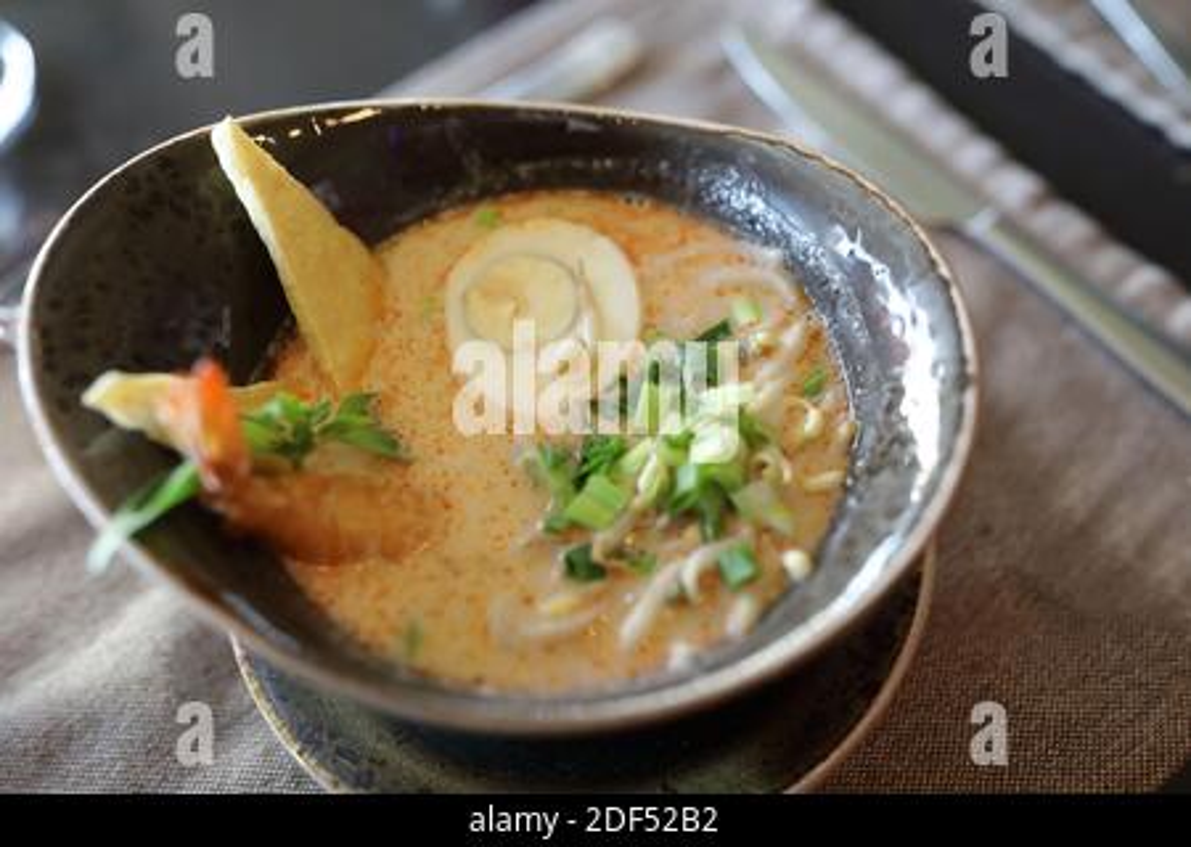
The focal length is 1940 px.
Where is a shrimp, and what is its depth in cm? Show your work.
Location: (292, 493)
Endpoints: (160, 411), (408, 551)
Span in pixels = √((408 - 160)² + (551 - 411)²) = 285 px
Actual span ≈ 5.6 cm
Distance = focal length · actual span / span in pixels = 1940 · 5.6 / 285 = 38.1 cm
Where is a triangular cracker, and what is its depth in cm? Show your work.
Location: (308, 258)
Endpoints: (228, 120), (366, 361)
Span in pixels = √((366 - 228)² + (361 - 120)²) = 278 px
Actual span ≈ 6.1 cm
Distance = focal length · actual span / span in pixels = 1940 · 6.1 / 278 = 42.6 cm
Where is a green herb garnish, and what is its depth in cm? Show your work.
Location: (265, 440)
Endpoints: (91, 546), (371, 403)
Span in pixels = √((371 - 91)² + (546 - 403)²) = 314 px
Actual span ≈ 6.2 cm
Distance = focal length · actual span / span in pixels = 1940 · 6.2 / 314 = 38.3 cm
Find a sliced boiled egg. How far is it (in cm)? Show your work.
Location: (543, 287)
Endpoints: (448, 287), (636, 287)
Span in pixels = 636 - 448 = 188 px
Actual span ≈ 4.3 cm
Distance = focal length · actual span / span in pixels = 1940 · 4.3 / 188 = 44.4 cm
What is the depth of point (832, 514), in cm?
39.4
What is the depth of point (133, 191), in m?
0.405
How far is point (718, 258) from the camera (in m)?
0.449
